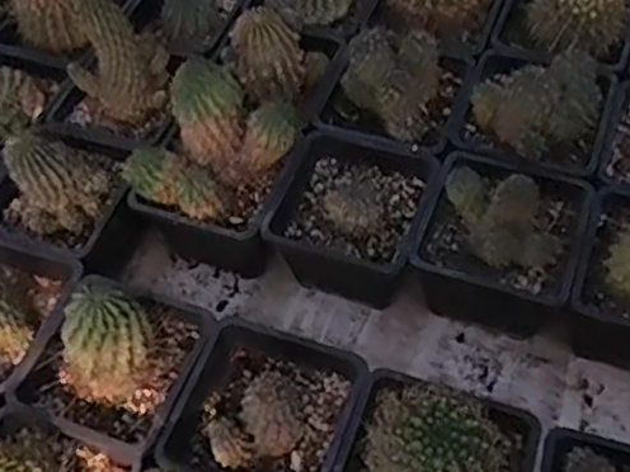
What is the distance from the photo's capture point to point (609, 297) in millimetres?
671

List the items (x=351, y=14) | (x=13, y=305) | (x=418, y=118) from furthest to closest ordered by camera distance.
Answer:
(x=351, y=14) > (x=418, y=118) > (x=13, y=305)

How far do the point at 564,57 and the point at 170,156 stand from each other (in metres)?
0.39

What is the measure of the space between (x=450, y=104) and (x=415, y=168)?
0.10 meters

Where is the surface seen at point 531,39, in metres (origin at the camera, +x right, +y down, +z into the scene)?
(0.232, -0.210, 0.836)

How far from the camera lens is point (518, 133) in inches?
29.16

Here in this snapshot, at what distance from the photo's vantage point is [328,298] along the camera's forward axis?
2.649 ft

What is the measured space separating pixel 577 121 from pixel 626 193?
8.0 centimetres

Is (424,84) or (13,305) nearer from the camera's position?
(13,305)

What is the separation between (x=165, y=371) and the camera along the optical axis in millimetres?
675

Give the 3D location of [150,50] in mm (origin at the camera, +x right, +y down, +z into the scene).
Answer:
(-176, -199, 827)

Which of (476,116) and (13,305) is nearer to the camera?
(13,305)

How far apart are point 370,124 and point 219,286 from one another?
0.774 ft

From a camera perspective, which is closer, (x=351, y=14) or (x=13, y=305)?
(x=13, y=305)

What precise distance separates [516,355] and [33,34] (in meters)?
0.64

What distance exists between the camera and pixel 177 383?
2.127 feet

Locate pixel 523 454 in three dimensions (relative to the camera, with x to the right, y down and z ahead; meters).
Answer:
(0.164, 0.173, 0.614)

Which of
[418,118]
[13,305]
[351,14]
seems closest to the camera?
[13,305]

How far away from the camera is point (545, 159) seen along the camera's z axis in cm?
72.6

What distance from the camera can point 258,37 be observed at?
0.77 metres

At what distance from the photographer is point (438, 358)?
760 millimetres

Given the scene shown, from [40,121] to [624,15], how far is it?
625 millimetres

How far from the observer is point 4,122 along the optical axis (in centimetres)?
82.0
